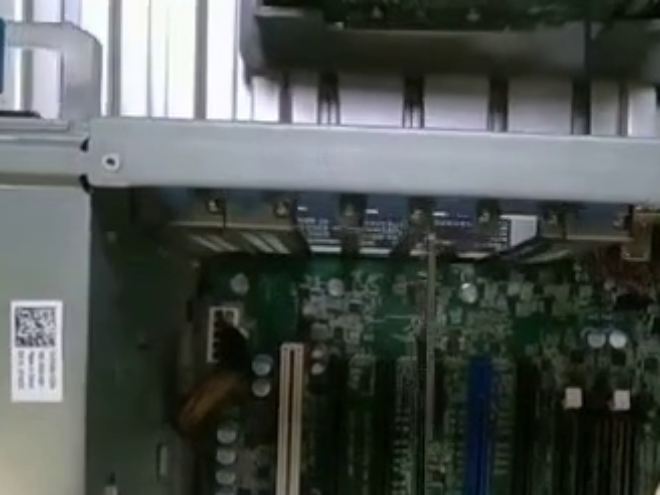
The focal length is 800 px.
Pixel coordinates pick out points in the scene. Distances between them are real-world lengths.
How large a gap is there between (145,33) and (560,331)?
233 mm

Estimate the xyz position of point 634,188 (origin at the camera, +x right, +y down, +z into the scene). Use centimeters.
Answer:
(7.7, -1.5, 19.9)

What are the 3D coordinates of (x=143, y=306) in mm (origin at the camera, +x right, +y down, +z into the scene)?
(-60, 19, 257)

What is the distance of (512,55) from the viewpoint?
37.5 centimetres

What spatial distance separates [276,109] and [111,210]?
0.559 feet

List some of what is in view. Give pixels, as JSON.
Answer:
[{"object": "ram", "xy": [429, 409]}]

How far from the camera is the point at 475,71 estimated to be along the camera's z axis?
0.38 m

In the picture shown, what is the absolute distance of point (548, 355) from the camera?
0.34 m

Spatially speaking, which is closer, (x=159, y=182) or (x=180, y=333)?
(x=159, y=182)

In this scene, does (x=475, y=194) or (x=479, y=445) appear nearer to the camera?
(x=475, y=194)

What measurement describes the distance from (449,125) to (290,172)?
192 millimetres

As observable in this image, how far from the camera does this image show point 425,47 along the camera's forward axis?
373 mm

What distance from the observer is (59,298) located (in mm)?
202

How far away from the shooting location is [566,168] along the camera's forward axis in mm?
200

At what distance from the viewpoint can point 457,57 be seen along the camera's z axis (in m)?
0.38

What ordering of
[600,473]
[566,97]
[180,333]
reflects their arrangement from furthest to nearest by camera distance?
1. [566,97]
2. [600,473]
3. [180,333]

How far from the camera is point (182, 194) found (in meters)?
0.24

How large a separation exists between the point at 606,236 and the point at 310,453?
6.55 inches
